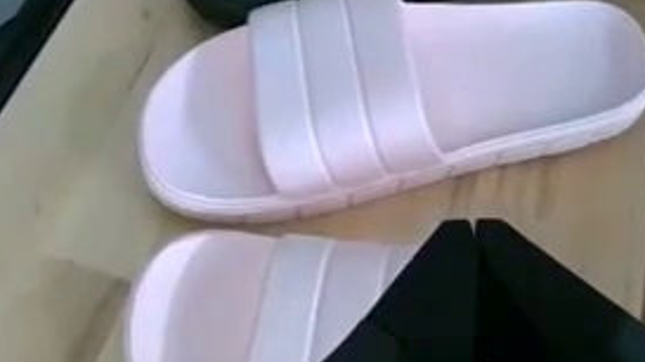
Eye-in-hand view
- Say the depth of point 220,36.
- 37.3 cm
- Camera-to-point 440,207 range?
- 36.4 cm
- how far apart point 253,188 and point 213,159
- 2.3 cm
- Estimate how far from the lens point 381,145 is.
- 32.2 cm
